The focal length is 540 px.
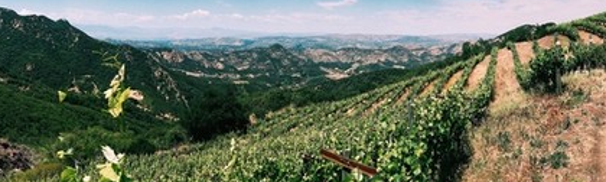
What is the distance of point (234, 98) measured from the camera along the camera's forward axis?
2722 inches

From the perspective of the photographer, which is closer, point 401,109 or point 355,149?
point 355,149

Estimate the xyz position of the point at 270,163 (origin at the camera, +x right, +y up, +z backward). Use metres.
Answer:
(-1.37, -2.79, -21.18)

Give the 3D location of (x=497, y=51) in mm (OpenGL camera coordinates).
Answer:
(22500, 4838, -66623)

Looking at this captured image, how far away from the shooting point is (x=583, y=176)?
16.4m

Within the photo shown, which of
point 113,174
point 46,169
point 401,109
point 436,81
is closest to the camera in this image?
point 113,174

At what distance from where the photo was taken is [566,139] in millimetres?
20853

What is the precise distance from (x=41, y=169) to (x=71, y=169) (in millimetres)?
50859

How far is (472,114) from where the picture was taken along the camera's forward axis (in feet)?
90.3

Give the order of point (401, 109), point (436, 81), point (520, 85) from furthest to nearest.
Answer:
point (436, 81) > point (520, 85) > point (401, 109)

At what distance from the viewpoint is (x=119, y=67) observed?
299cm

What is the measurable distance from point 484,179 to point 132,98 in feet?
49.4

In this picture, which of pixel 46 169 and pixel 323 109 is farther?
pixel 323 109

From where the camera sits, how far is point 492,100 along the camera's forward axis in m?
37.7

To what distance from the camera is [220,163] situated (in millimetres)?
29681

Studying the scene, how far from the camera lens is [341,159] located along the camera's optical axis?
12.3ft

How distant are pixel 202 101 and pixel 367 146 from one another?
53617 millimetres

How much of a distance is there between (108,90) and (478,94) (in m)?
31.2

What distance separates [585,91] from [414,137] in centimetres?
1965

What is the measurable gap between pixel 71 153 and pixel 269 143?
117ft

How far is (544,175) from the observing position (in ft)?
54.8

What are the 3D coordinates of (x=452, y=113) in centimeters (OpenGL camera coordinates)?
(526, -76, -2034)

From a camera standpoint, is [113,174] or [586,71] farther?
[586,71]
